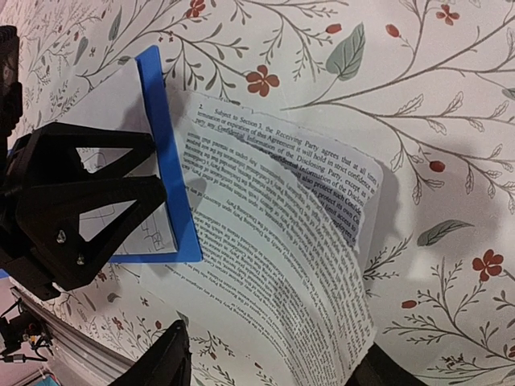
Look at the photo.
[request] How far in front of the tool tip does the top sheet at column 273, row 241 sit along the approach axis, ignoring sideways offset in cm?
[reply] 5.9 cm
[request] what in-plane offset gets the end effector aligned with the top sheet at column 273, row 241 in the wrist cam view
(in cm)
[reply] right: 0.7 cm, then up: 0.2 cm
